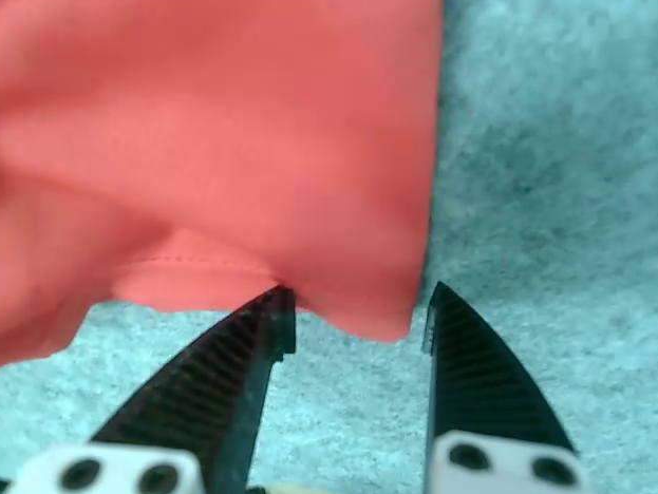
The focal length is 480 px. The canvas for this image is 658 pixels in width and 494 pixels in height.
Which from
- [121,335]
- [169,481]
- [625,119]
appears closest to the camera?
[169,481]

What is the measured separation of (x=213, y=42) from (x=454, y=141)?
2.01 inches

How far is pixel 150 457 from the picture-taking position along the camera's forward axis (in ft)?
0.247

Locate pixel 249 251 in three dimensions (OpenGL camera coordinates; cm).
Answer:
(-2.0, -0.1, -12.0)

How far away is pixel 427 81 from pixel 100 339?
118 mm

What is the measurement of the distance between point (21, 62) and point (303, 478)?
17.0 centimetres

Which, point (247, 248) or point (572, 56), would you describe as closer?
point (572, 56)

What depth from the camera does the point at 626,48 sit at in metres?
0.086

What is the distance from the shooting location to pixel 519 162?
101 millimetres

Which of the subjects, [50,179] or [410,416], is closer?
[50,179]

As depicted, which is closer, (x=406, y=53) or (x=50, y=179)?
(x=406, y=53)

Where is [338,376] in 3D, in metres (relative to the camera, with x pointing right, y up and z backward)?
(0.003, -0.040, -0.150)

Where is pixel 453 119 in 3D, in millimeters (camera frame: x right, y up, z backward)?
(25, 25, -96)

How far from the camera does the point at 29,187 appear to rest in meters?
0.111

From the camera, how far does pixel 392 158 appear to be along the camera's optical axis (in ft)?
0.334

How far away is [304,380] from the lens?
153 mm

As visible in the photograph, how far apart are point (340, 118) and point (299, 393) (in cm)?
9.6

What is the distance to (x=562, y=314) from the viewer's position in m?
0.127

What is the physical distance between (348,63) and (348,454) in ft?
0.467

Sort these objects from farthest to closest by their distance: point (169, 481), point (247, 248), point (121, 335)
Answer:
1. point (121, 335)
2. point (247, 248)
3. point (169, 481)

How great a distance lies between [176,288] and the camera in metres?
0.129

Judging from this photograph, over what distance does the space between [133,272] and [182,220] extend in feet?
0.084

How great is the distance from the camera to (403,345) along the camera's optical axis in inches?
5.48
